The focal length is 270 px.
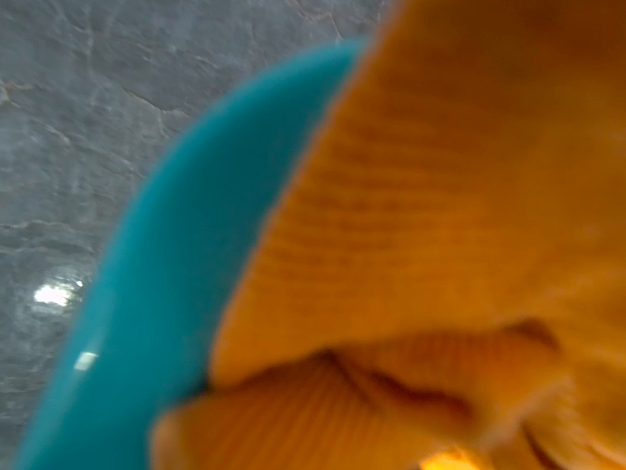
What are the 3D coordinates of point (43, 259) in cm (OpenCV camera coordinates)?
(-10.8, 0.9, 11.2)

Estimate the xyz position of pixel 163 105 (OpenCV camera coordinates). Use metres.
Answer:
(-0.058, -0.047, 0.107)

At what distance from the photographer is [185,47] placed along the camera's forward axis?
0.10 m

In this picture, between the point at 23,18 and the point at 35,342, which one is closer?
the point at 23,18

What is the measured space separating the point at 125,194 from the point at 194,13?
0.07 meters

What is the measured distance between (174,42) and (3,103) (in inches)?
2.31

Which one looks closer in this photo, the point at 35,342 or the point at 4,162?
the point at 4,162

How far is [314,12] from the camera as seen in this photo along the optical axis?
11.3 cm

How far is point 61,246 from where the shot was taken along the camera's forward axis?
0.370ft

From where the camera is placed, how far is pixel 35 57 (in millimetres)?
92

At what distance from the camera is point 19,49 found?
0.295 ft

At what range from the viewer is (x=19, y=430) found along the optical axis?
0.437 feet

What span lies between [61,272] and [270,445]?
0.380 ft

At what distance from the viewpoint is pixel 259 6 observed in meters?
0.11

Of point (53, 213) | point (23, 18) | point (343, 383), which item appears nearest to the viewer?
point (343, 383)

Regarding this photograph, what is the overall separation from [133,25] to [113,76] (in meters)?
0.02

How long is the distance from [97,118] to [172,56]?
35 mm

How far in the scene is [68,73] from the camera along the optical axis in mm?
95

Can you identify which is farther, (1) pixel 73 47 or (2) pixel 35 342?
(2) pixel 35 342

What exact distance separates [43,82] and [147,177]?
0.04 metres

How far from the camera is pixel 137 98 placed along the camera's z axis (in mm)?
104

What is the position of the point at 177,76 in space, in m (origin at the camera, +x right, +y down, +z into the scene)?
(-0.052, -0.057, 0.105)

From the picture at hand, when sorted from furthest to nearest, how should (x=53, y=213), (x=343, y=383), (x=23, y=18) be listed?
(x=53, y=213)
(x=23, y=18)
(x=343, y=383)
